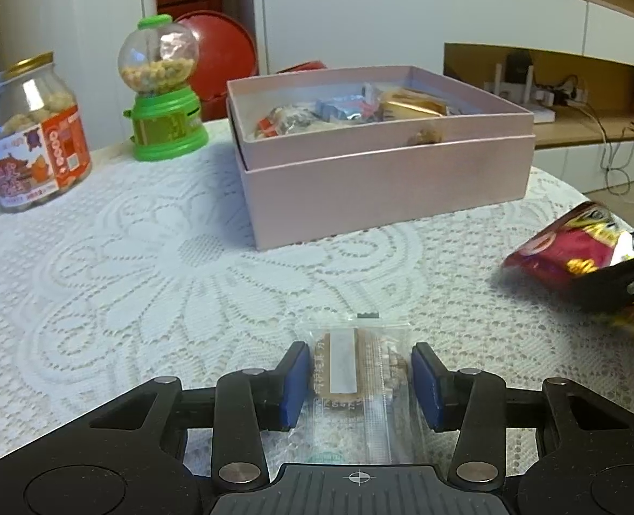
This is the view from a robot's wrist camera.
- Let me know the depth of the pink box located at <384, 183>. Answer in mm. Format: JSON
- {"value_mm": 235}
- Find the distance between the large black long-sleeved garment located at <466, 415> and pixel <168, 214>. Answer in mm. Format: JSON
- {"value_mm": null}
